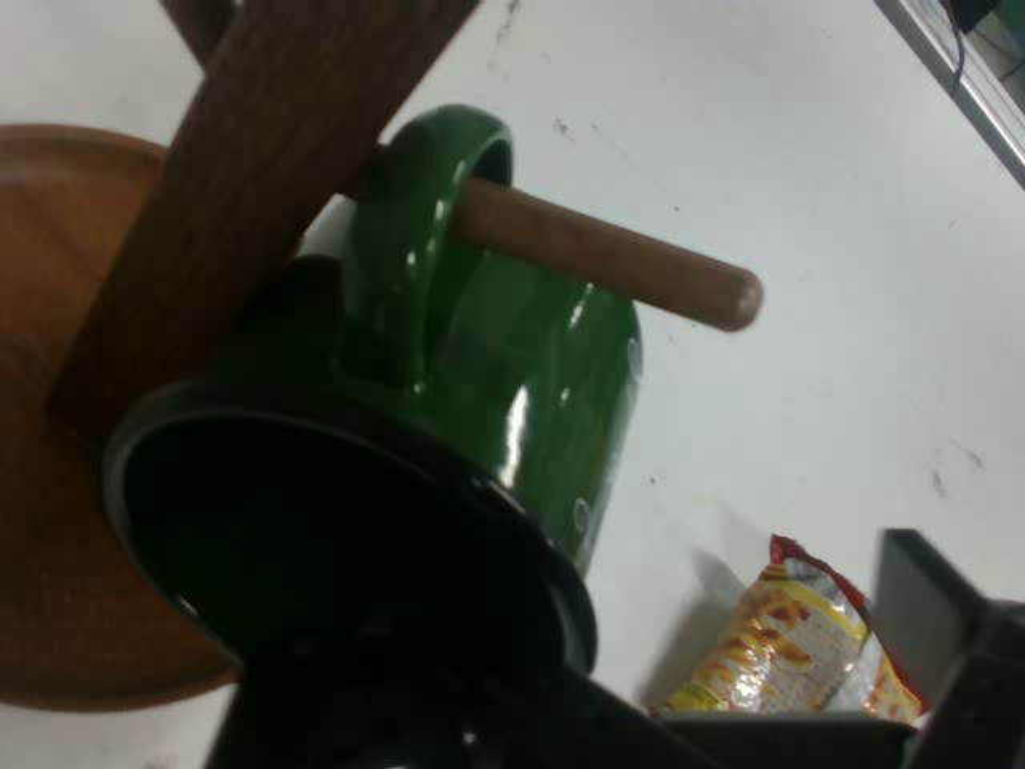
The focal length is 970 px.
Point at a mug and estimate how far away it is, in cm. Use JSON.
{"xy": [396, 441], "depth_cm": 14.1}
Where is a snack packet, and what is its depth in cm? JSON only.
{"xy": [798, 648], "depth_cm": 31.4}
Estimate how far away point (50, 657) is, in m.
0.216
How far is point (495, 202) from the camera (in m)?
0.143
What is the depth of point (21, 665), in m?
0.212
